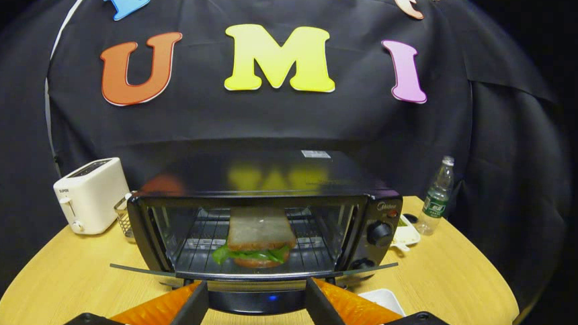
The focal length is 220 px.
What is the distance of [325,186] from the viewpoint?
0.769ft

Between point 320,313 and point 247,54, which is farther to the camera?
point 247,54

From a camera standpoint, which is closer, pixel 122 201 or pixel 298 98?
pixel 122 201

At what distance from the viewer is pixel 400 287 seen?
0.859 ft

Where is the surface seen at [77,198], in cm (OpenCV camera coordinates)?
(-42.6, 6.1, 27.1)

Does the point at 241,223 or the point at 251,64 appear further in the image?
the point at 251,64

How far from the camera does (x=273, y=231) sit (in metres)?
0.285

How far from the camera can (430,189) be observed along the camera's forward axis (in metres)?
0.403

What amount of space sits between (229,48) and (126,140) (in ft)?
1.474

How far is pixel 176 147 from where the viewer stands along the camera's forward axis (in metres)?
0.573

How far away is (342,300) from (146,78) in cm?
72.7

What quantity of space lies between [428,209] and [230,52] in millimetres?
690

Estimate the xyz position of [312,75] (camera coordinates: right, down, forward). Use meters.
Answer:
(0.079, -0.300, 0.601)

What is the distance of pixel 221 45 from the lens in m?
0.529

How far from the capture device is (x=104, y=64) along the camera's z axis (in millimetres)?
437

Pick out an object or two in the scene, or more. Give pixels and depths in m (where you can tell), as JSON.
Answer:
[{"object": "water bottle", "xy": [439, 195]}, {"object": "white tray", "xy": [385, 298], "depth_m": 0.216}, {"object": "white toaster", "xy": [91, 195], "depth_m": 0.303}, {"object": "round wooden table", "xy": [54, 284]}, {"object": "electric oven", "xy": [263, 225], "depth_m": 0.296}]

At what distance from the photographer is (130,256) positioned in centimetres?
27.9

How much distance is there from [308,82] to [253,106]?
185 mm
